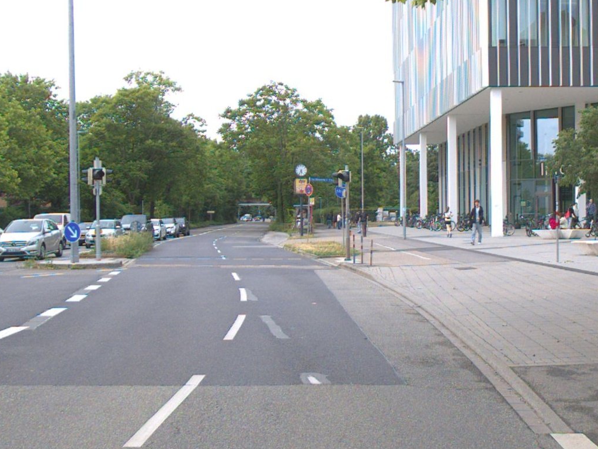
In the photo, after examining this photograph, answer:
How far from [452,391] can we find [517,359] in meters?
1.83

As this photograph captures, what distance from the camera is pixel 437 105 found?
68.8 m

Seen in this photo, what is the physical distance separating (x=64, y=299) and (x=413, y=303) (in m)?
6.66

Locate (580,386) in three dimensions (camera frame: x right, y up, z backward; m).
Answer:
(2.53, -1.39, -8.35)

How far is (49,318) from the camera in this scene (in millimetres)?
14777

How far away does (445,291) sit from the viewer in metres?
19.1

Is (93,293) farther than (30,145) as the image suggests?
No

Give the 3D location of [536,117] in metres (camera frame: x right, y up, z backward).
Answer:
(16.80, 7.25, -65.76)

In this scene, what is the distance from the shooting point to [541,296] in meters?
16.7

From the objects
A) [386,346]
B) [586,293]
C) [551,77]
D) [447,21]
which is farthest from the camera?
[447,21]

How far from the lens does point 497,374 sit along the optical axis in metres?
9.21

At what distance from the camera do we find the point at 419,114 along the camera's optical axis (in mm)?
78161

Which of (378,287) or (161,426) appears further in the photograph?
(378,287)

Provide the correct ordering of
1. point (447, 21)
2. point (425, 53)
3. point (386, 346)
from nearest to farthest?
point (386, 346)
point (447, 21)
point (425, 53)

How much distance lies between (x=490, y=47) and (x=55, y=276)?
34514mm

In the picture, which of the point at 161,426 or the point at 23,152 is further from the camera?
the point at 23,152

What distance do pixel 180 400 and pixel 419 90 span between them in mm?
71685

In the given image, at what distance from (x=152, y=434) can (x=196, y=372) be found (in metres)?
2.83

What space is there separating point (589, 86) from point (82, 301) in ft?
140

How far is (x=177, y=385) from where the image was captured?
8.64 m

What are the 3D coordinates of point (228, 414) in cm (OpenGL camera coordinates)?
(-54, -141, -741)

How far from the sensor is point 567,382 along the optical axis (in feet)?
27.9

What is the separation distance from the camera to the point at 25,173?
72.6 m
